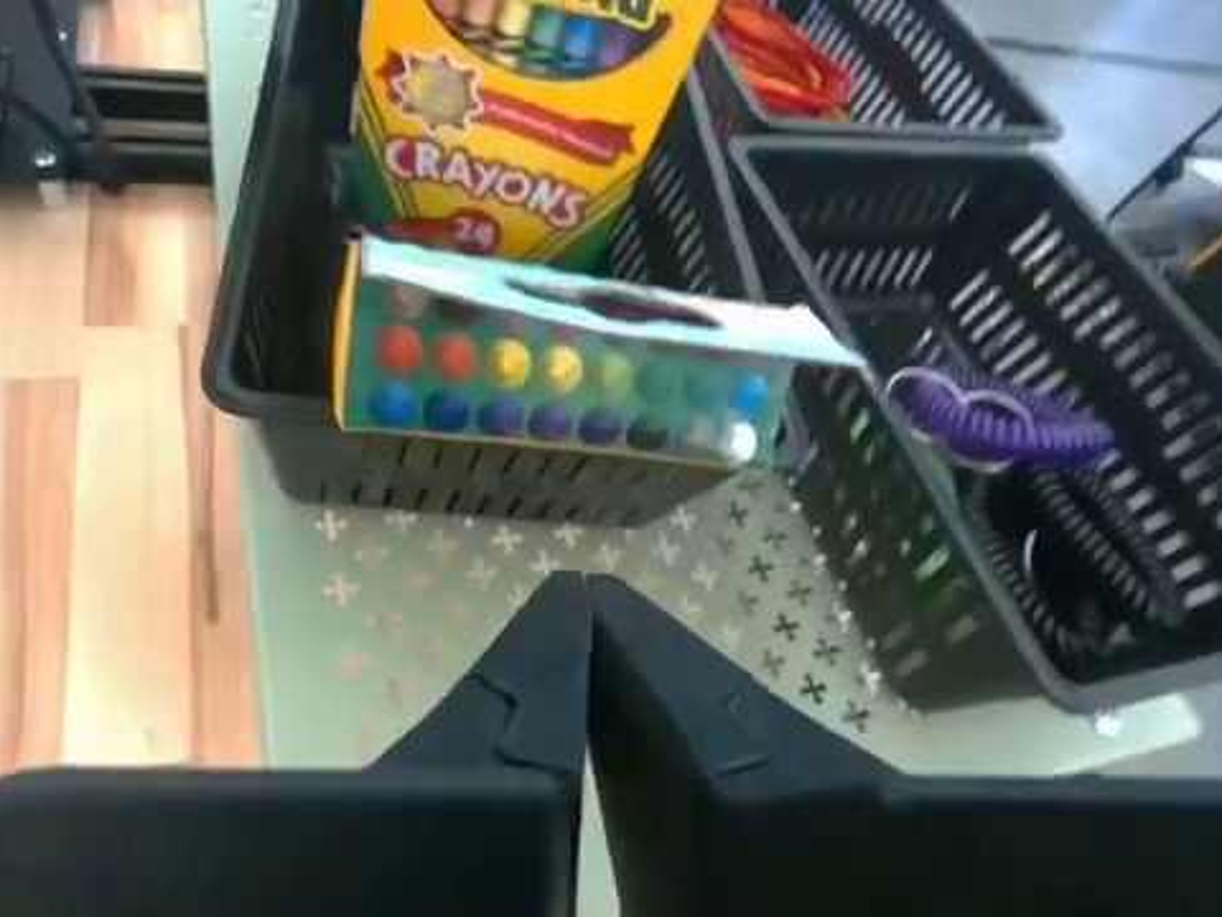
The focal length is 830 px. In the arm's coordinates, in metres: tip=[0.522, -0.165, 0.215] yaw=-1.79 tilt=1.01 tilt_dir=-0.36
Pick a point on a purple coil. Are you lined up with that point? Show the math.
Purple coil: at (963, 403)
Where the gripper would land if lowered straight down: (405, 889)
Error right in the image ≈ 0.131 m
Error up in the image ≈ 0.103 m
Image right, in the arm's axes = (cos(yaw), sin(yaw)) = (cos(-1.79), sin(-1.79)) = (-0.217, -0.976)
Image up, in the arm's axes = (-sin(yaw), cos(yaw)) = (0.976, -0.217)
Move = error right * image right + error up * image up = 0.131 * (-0.217, -0.976) + 0.103 * (0.976, -0.217) = (0.072, -0.150) m
Target = tip + move = (0.522, -0.165) + (0.072, -0.150) = (0.594, -0.315) m
Distance to move = sqrt(0.072^2 + (-0.150)^2) = 0.166 m
Lined up (within 0.02 m)? 0.166 >= 0.02, so no
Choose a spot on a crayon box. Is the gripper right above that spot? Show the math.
Crayon box: at (492, 352)
Where the gripper would land if lowered straight down: (405, 889)
Error right in the image ≈ -0.014 m (as if seen from straight overhead; perspective puts the point's pixel right of the landing spot)
Error up in the image ≈ 0.046 m
Image right, in the arm's axes = (cos(yaw), sin(yaw)) = (cos(-1.79), sin(-1.79)) = (-0.217, -0.976)
Image up, in the arm's axes = (-sin(yaw), cos(yaw)) = (0.976, -0.217)
Move = error right * image right + error up * image up = -0.014 * (-0.217, -0.976) + 0.046 * (0.976, -0.217) = (0.048, 0.004) m
Target = tip + move = (0.522, -0.165) + (0.048, 0.004) = (0.570, -0.161) m
Distance to move = sqrt(0.048^2 + 0.004^2) = 0.048 m
Lined up (within 0.02 m)? 0.048 >= 0.02, so no
